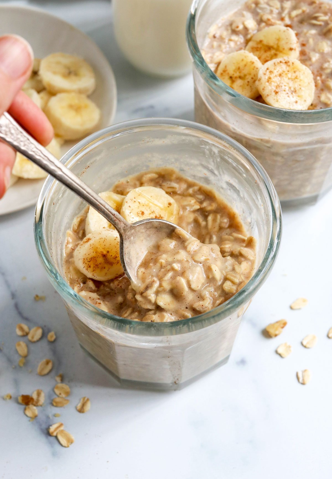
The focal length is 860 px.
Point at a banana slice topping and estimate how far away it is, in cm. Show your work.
Position in the image: (286, 84)
Opposite edges: (259, 71), (313, 96)
Span in the image = √((313 - 259)² + (96 - 71)²) = 60 px
Actual span ≈ 2.6 cm
Distance from the camera = focal length · actual span / span in the image = 860 · 2.6 / 60 = 37.3 cm
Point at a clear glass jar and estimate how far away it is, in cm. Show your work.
Position in the image: (199, 165)
Opposite edges: (149, 385), (169, 120)
Span in the image = √((169 - 149)² + (385 - 120)²) = 266 px
Actual span ≈ 10.9 cm
Distance from the camera = focal length · actual span / span in the image = 860 · 10.9 / 266 = 35.2 cm
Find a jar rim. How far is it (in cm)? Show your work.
Position in the image: (182, 322)
Opposite edges: (36, 236), (279, 238)
Span in the image = √((279 - 36)² + (238 - 236)²) = 243 px
Actual span ≈ 9.0 cm
Distance from the camera = focal length · actual span / span in the image = 860 · 9.0 / 243 = 31.9 cm
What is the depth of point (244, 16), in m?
0.423
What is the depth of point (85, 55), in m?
0.454
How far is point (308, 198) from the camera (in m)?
0.421
